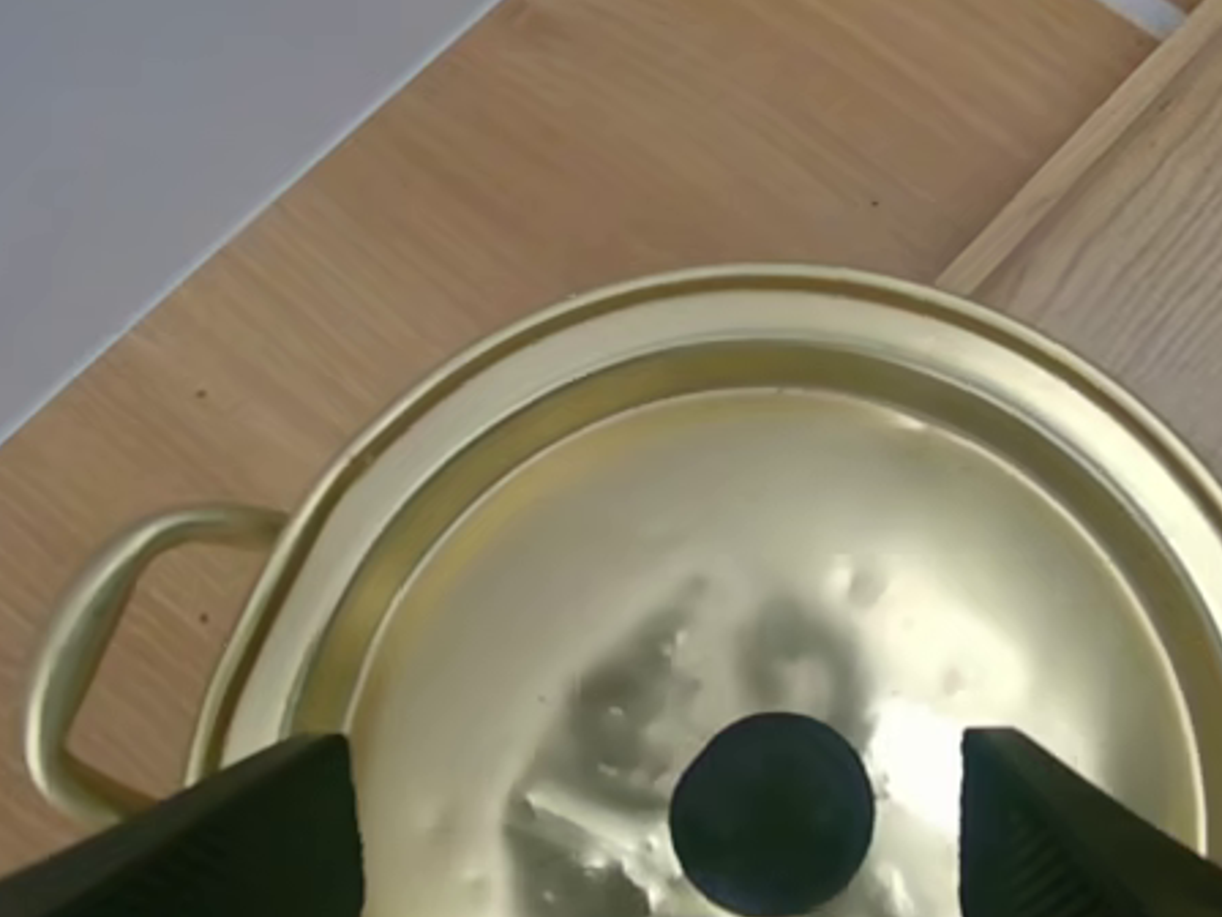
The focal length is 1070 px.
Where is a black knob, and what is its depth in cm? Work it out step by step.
Pixel: (776, 811)
Edges: (700, 891), (848, 743)
Size in pixels = sqrt((848 - 700)^2 + (891 - 743)^2) = 209 px
Actual size ≈ 2.9 cm
Distance from the camera = focal length * actual size / size in pixels = 1070 * 2.9 / 209 = 14.8 cm
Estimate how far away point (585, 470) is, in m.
0.174
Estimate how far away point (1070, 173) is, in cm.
24.3
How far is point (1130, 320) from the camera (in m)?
0.249
